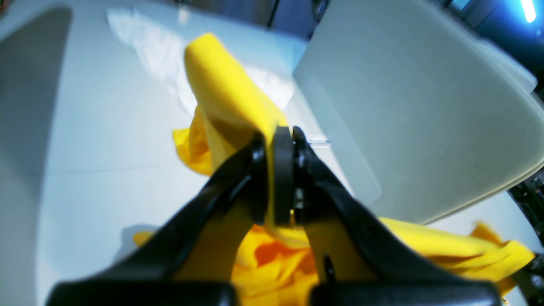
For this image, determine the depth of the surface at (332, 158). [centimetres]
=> 67.4 cm
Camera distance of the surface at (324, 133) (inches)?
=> 27.9 in
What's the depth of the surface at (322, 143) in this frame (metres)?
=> 0.685 m
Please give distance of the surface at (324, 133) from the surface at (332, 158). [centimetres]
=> 8.5 cm
